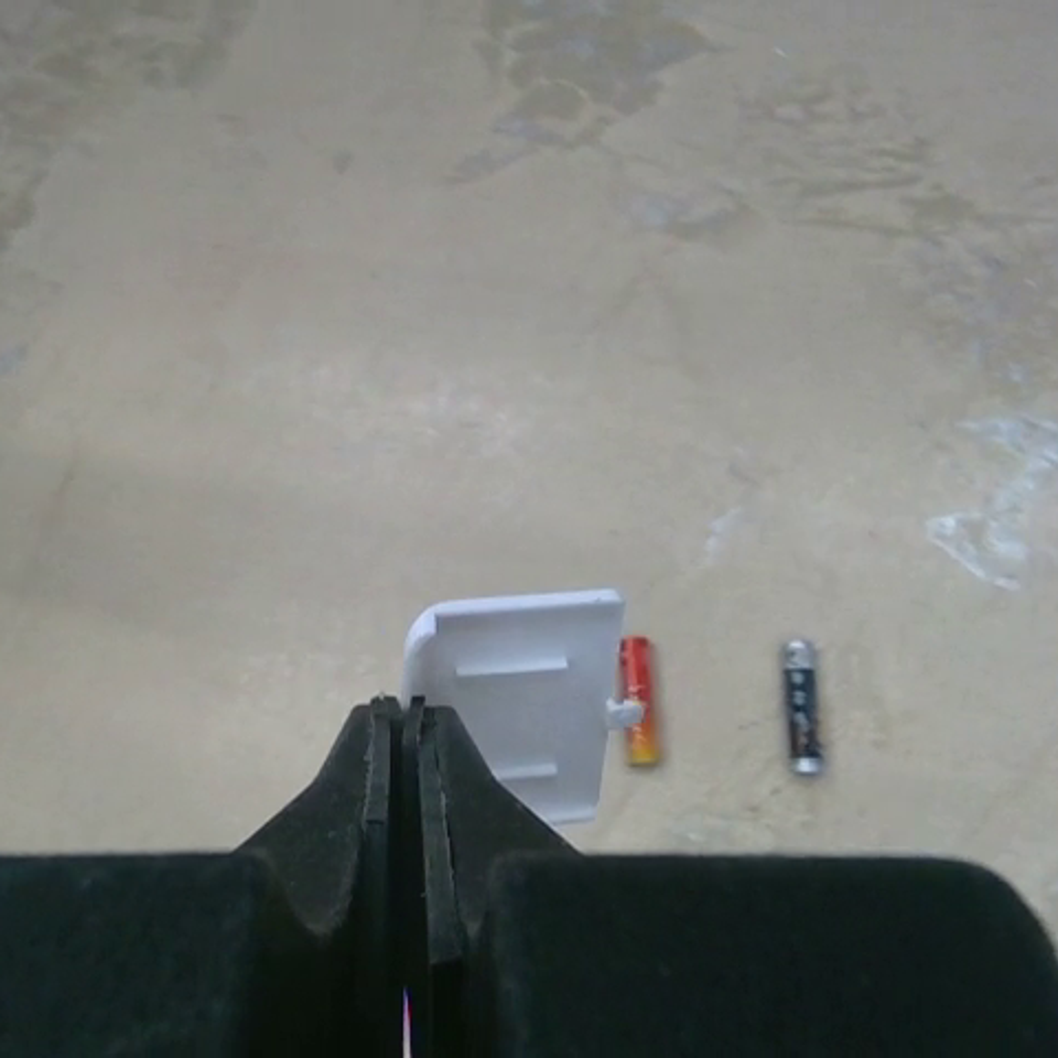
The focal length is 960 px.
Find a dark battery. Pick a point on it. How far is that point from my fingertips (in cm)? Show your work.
Where the fingertips would meet: pixel (408, 712), depth ≈ 14.8 cm
Dark battery: pixel (796, 660), depth ≈ 30.7 cm
Forward = object depth - fingertip depth = 30.7 - 14.8 = 15.9 cm
Right of the fingertips ≈ 12.3 cm
Down from the fingertips ≈ 1.2 cm
Distance = √(forward² + right² + down²) = √(15.9² + 12.3² + 1.2²) = 20.1 cm
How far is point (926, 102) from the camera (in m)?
0.351
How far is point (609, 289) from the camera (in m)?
0.371
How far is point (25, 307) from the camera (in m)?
0.465
